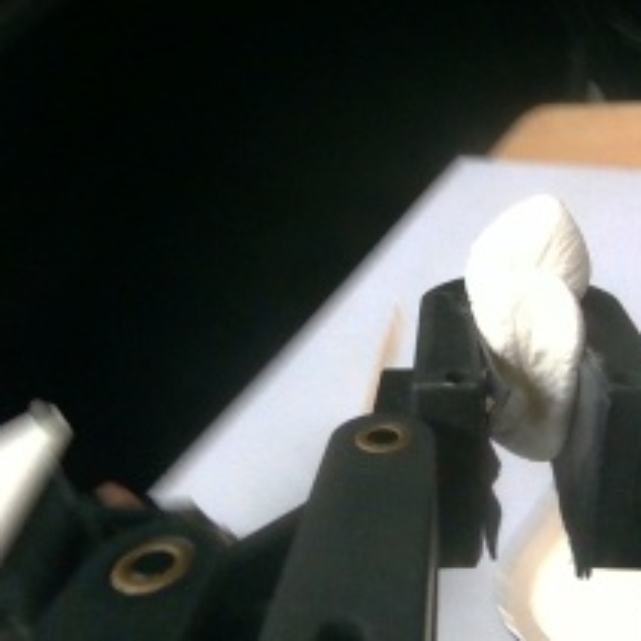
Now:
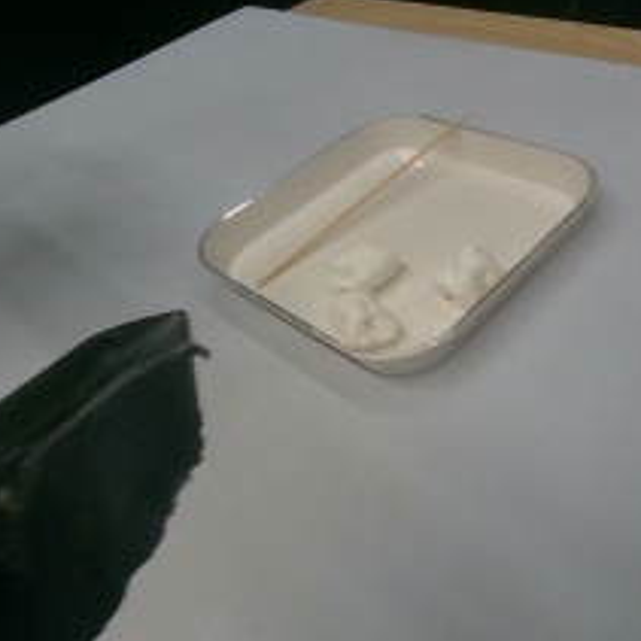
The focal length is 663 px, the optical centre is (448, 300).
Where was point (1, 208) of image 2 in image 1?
[303, 485]
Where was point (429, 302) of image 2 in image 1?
out of view
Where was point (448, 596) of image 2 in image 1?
out of view
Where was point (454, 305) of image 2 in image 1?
out of view
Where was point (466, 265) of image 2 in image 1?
out of view
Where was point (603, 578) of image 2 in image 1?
out of view
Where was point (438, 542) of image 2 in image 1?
out of view
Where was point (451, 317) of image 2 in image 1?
out of view
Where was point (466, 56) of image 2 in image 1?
out of view
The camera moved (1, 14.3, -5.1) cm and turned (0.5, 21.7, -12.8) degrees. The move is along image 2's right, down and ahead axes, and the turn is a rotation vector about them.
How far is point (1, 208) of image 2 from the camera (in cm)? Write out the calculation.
Same point in image 1: (303, 485)
Lens distortion: small
Corrected for the turn = (303, 485) rotated by (-0.5, -21.7, 12.8) degrees = (-48, 452)
Shift in y = 452 − 208 = 244 px
Pixels from centre = 452 − 300 = 152 px
Depth = (focal length × move down − pixels from centre × move ahead) ÷ shift = (663 × 14.3 − 152 × (-5.1)) ÷ 244 = (9480.9 − (-775.2)) ÷ 244 = 10256.1 ÷ 244 = 42.0 cm
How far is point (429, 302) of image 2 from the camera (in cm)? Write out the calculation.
Same point in image 1: out of view, so can't triangulate
Depth by eye ≈ 28.4 cm
